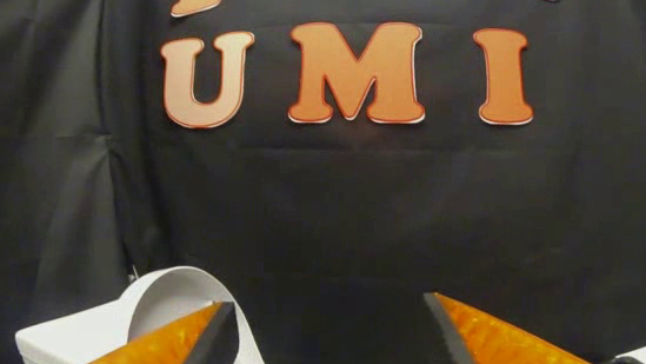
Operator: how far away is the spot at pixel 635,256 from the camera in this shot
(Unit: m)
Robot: 0.902 meters
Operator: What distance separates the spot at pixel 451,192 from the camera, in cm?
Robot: 101.1 centimeters
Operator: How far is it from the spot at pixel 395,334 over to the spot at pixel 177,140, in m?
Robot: 0.949 meters
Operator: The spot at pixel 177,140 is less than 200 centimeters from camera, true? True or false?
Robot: true
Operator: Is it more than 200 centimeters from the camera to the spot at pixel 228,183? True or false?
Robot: false
